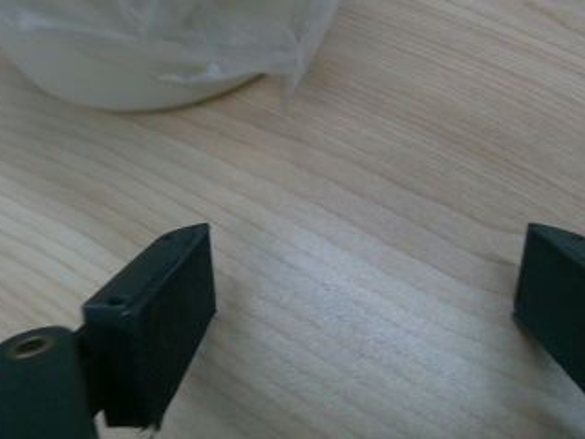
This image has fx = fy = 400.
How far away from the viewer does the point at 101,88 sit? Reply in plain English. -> The depth is 0.145 m.
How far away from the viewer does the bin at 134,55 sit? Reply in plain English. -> The depth is 0.132 m.
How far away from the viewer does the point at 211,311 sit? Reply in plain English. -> The depth is 0.103 m.
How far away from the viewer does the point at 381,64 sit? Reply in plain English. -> The depth is 0.141 m.
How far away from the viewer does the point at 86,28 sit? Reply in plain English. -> The depth is 0.123 m.
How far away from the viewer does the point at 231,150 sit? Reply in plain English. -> The depth is 0.133 m.
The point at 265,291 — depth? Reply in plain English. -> Looks like 0.110 m.
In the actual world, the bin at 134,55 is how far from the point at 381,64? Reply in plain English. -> roughly 0.083 m
